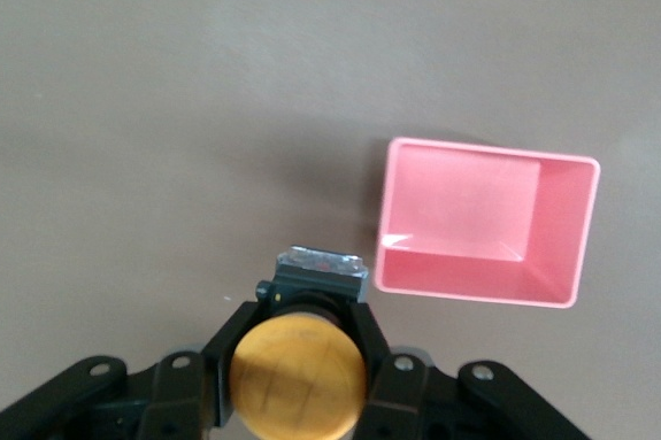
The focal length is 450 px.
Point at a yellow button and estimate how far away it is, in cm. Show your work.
Location: (297, 371)
Edge pixels: (230, 376), (364, 376)
Size in pixels = 364 - 230 = 134 px
Physical size ≈ 3.5 cm
Distance from the camera = focal length * physical size / size in pixels = 450 * 3.5 / 134 = 11.8 cm
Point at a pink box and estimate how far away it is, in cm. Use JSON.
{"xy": [486, 224], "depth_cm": 37.7}
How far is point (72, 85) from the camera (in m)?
0.360
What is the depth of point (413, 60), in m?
0.360
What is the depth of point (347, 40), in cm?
35.8
